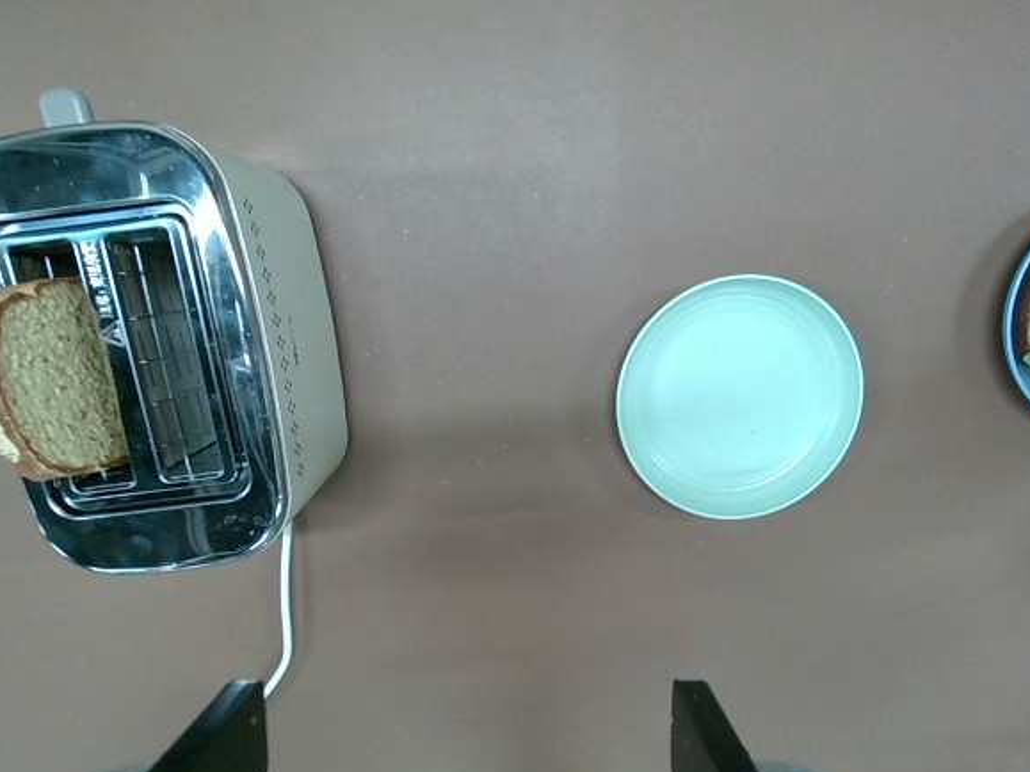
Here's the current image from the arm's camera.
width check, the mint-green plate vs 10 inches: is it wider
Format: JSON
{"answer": false}
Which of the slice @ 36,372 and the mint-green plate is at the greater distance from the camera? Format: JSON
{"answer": "mint-green plate"}
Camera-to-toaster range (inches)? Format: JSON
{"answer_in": 14}
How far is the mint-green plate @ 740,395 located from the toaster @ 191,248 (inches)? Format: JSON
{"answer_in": 16}
